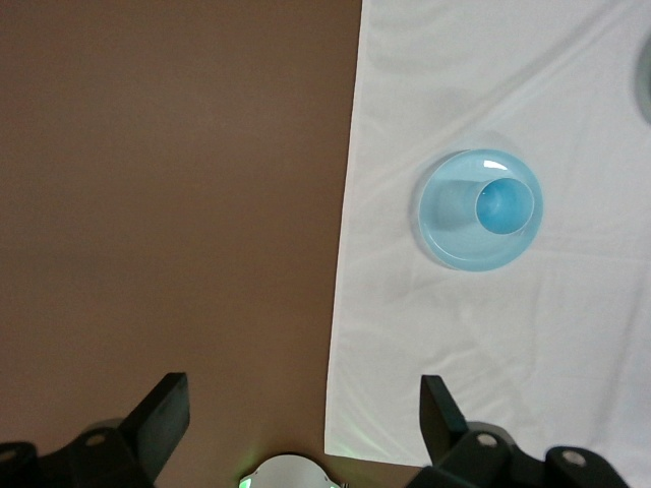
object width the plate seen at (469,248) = 187 mm
